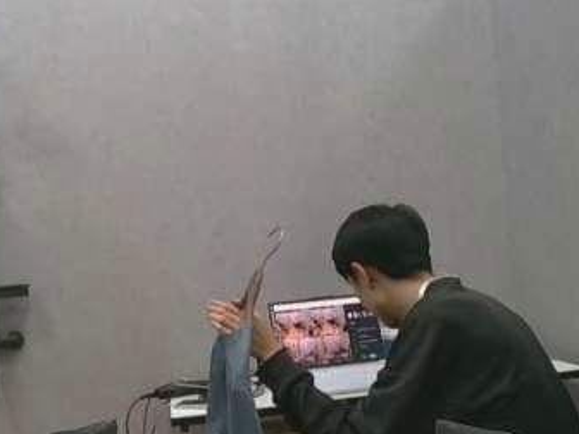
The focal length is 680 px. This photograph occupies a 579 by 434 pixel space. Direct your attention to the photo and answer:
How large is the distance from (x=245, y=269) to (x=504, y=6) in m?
1.24

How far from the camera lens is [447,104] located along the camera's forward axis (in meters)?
2.42

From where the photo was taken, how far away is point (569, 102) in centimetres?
203.5

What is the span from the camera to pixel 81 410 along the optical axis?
2.12 m

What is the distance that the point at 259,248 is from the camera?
2.21 meters

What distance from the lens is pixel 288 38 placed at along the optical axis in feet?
7.67

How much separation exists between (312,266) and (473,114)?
776 mm

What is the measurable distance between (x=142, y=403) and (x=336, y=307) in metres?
0.71

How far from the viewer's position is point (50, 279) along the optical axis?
214.4 cm

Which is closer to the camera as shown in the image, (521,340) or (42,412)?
(521,340)

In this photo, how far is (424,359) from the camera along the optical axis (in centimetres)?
117.8

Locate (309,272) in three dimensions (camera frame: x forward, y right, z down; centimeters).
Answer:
(228.9, 6.6, 19.3)

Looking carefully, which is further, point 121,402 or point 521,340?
point 121,402

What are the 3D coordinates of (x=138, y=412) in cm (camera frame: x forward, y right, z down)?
(214.5, -49.5, 64.4)

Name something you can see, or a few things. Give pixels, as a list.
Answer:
- garment (238, 419)

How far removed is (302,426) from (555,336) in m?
1.25

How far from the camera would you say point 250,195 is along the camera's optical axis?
7.468ft

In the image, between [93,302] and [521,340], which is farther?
[93,302]
